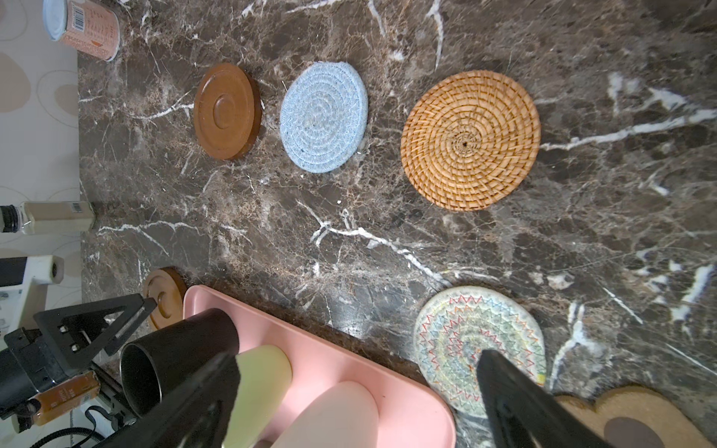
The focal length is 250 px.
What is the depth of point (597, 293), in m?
0.19
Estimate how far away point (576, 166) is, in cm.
18.6
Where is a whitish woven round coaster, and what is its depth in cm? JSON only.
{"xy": [325, 106], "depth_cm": 26.1}
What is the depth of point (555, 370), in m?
0.20
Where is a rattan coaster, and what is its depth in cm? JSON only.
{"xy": [471, 129], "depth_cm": 20.8}
